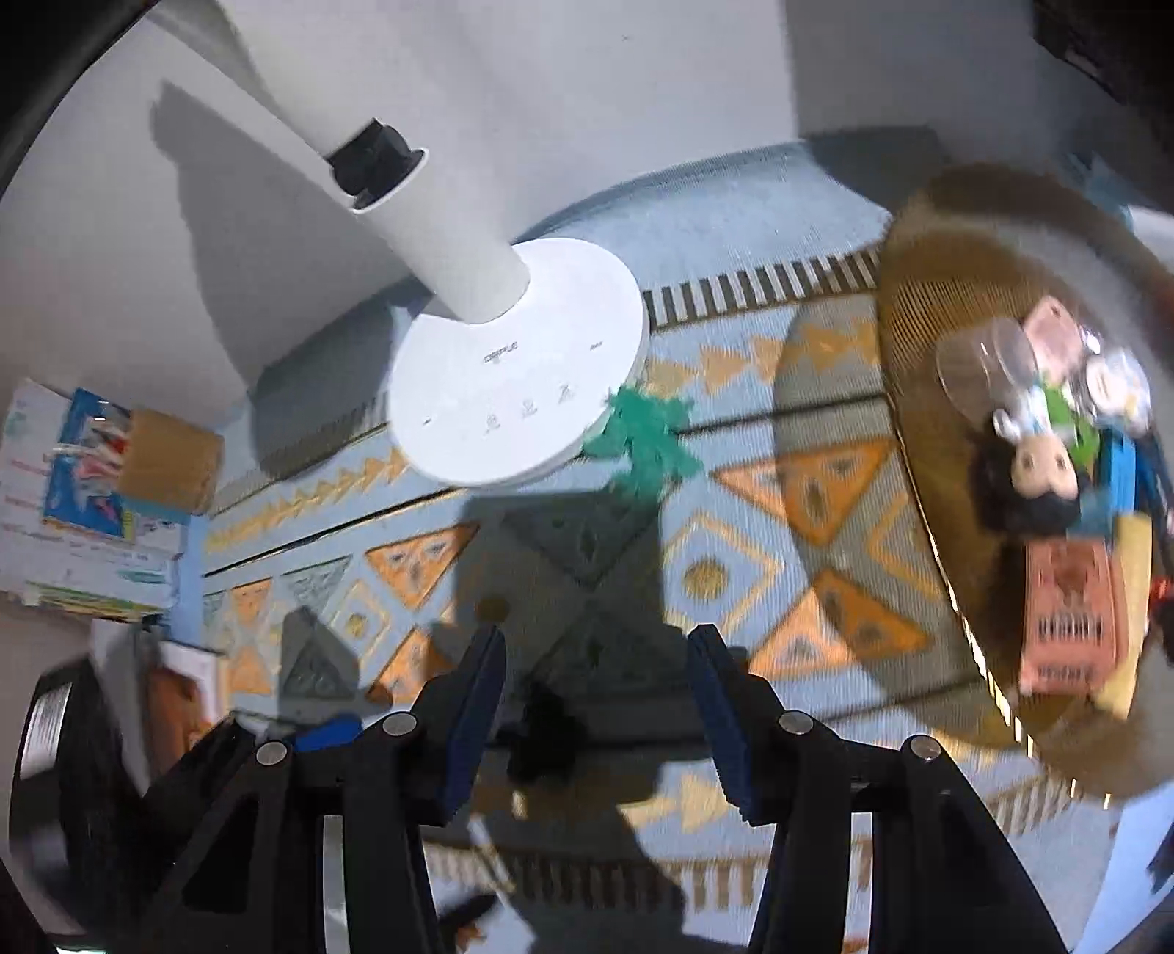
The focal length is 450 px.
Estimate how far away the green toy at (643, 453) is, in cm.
19.4
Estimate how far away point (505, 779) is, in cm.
18.6
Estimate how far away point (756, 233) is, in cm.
20.7
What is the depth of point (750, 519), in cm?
17.8
